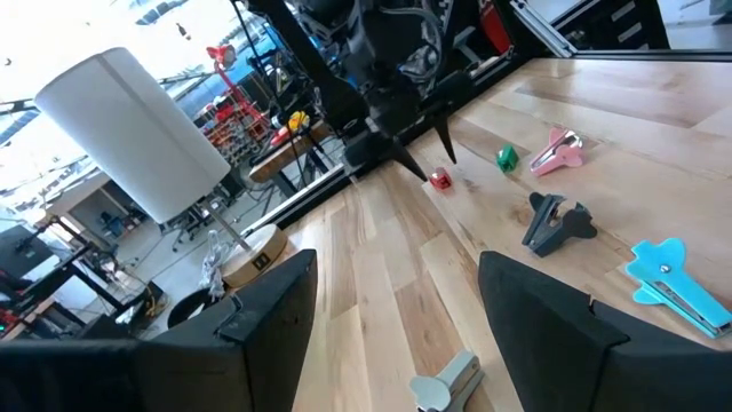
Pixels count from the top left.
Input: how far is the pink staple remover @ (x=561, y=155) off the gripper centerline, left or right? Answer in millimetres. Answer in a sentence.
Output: The arm's lateral step to align the jaws with the pink staple remover @ (x=561, y=155) is 187 mm to the right.
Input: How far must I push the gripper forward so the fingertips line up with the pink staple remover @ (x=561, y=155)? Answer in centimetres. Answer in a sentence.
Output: The gripper's remaining advance to be level with the pink staple remover @ (x=561, y=155) is 28.1 cm.
